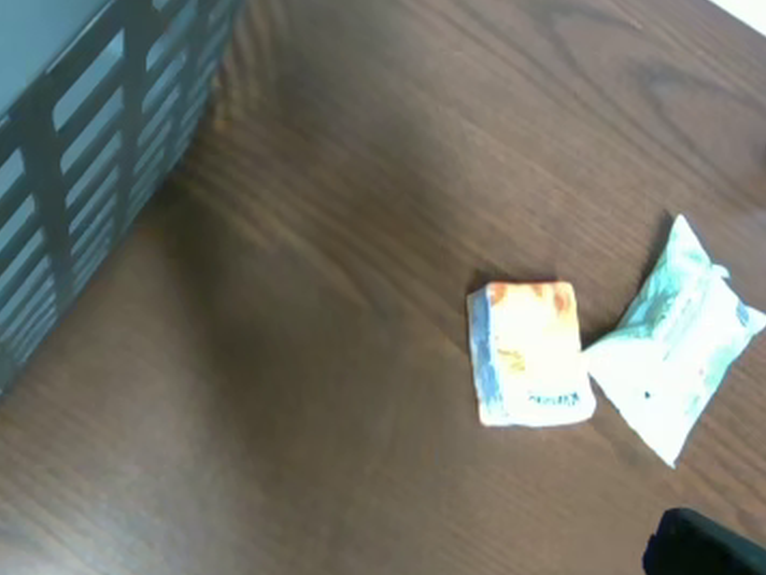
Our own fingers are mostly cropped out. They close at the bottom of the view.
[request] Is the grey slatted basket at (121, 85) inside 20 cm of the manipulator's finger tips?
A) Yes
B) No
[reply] A
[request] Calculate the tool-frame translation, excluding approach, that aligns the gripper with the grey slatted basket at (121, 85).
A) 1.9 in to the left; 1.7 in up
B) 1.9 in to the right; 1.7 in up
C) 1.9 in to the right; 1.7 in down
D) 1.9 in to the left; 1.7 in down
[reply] A
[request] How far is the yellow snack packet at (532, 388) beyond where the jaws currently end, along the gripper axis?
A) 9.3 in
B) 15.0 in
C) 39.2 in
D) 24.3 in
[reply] A
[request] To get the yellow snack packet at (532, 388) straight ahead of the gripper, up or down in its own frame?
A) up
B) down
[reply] B
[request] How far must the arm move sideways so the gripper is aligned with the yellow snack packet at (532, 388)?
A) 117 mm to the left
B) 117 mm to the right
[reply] B
